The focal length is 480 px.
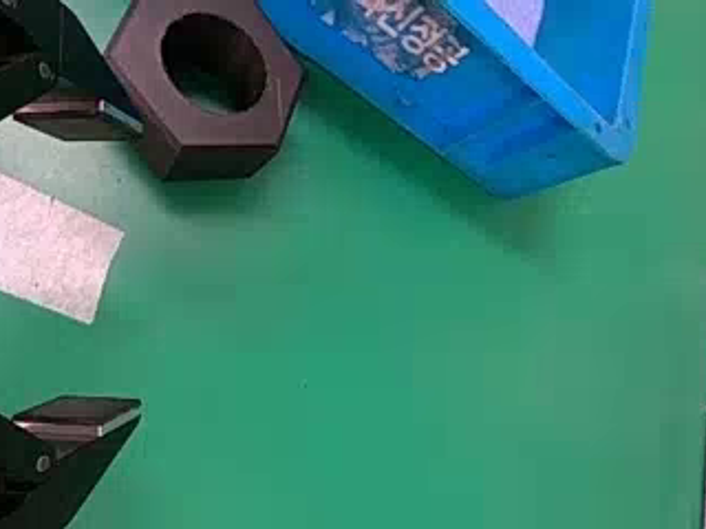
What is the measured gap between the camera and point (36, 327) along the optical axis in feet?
0.717

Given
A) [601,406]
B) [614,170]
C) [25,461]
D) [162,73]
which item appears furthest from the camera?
[614,170]

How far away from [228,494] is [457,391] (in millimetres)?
169

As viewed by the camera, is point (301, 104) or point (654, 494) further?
point (654, 494)

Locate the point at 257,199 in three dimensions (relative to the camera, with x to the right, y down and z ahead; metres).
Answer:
(-0.057, -0.038, 0.283)

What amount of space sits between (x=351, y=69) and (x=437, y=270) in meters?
0.149

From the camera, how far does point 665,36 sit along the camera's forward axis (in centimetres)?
57.5

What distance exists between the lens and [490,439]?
1.139ft

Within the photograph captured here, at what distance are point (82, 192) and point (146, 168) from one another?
34mm

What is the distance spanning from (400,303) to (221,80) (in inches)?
7.01

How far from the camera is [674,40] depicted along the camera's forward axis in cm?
58.5

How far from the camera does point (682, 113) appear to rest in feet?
1.866

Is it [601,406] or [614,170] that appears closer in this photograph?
[601,406]

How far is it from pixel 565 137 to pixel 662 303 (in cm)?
29.7

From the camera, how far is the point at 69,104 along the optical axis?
13.0 cm

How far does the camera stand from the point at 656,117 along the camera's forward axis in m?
0.535

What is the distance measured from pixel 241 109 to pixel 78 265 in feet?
0.407

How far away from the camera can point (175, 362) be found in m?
0.246

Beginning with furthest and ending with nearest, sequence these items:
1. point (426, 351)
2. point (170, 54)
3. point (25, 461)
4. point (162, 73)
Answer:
1. point (426, 351)
2. point (170, 54)
3. point (162, 73)
4. point (25, 461)

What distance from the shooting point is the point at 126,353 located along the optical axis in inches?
9.28

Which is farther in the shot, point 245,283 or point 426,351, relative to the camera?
point 426,351

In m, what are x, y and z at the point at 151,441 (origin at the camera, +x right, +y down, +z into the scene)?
(-0.101, 0.089, 0.236)

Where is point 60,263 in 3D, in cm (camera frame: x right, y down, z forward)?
(-14.0, 0.0, 22.7)
